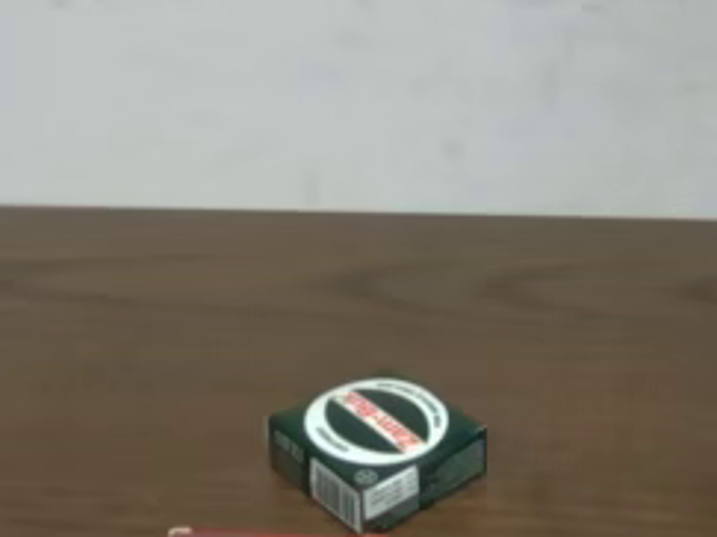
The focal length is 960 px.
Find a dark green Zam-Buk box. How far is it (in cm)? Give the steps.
Location: (373, 447)
Edges: (298, 486), (460, 414)
Size in pixels = sqrt((460 - 298)^2 + (486 - 414)^2) = 177 px
True size ≈ 6.8 cm
Distance = focal length * true size / size in pixels = 960 * 6.8 / 177 = 36.9 cm
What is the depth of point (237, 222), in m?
0.595
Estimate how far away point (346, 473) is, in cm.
35.1
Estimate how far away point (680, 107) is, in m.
0.593
